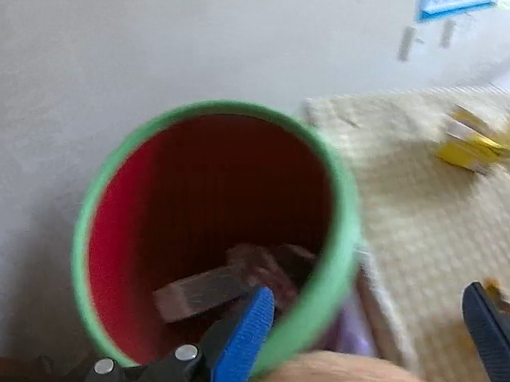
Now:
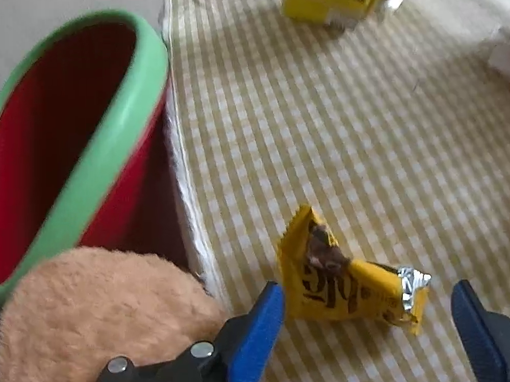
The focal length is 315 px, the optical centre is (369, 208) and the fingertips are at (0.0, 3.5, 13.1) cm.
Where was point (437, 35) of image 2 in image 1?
out of view
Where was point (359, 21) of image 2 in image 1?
[491, 168]
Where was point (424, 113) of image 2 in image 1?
out of view
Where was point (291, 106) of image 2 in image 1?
[456, 241]
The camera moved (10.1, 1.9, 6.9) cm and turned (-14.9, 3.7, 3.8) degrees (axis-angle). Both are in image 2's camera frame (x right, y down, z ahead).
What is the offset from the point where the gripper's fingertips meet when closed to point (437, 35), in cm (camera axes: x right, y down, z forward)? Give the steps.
In image 1: out of view, so can't triangulate
Estimated depth ≈ 22.1 cm
Right of the camera ≈ 5.4 cm
Down from the camera ≈ -13.9 cm
From the fingertips = (right, down, depth) − fingertips = (5.4, -13.9, 22.1) − (0.0, 3.5, 13.1) = (5.4, -17.4, 9.0) cm
Between the fingers? no
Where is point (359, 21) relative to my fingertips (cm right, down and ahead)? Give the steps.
In image 1: (491, 168)
Lens distortion: too large to triangulate
Estimated depth ≈ 20.0 cm
Right of the camera ≈ -0.7 cm
Down from the camera ≈ -13.6 cm
From the fingertips = (right, down, depth) − fingertips = (-0.7, -13.6, 20.0) − (0.0, 3.5, 13.1) = (-0.7, -17.1, 6.9) cm
Between the fingers? no
